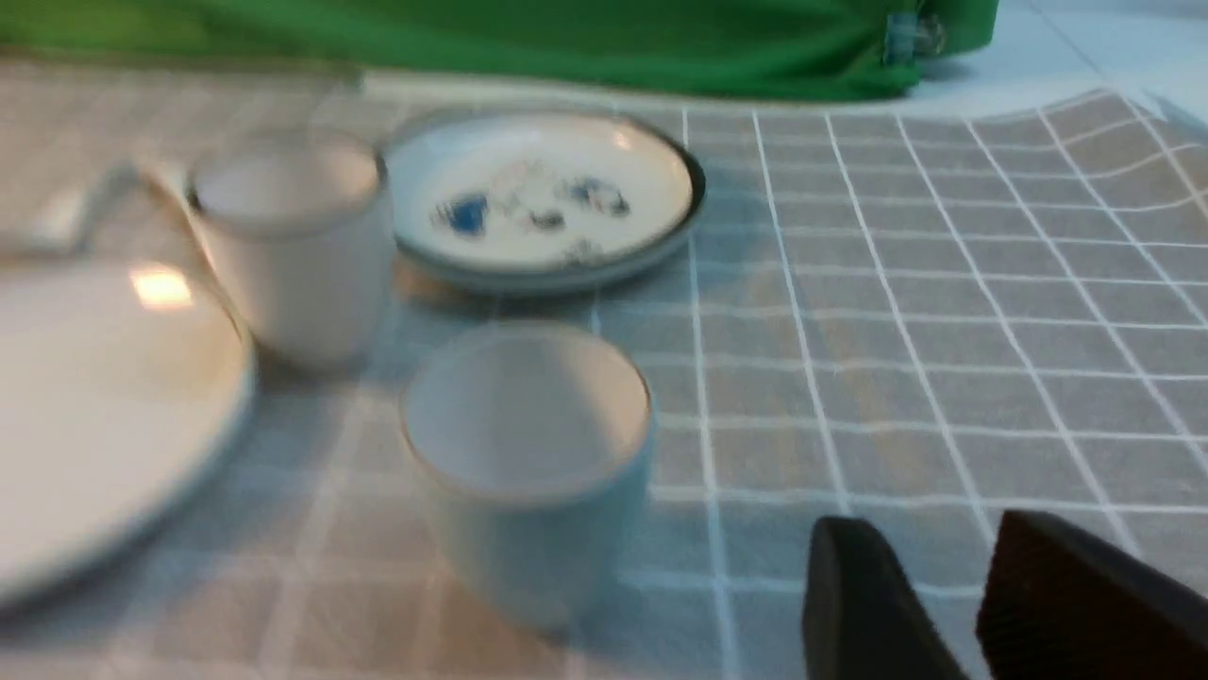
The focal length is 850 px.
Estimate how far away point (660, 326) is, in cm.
41.1
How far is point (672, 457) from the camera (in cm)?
34.3
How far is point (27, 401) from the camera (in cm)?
35.5
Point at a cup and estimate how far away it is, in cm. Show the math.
Pixel: (526, 404)
Edges: (502, 612), (540, 322)
Size in pixels = √((540 - 502)² + (612 - 322)²) = 292 px
Physical size ≈ 9.3 cm
Depth = focal length · physical size / size in pixels = 850 · 9.3 / 292 = 27.1 cm
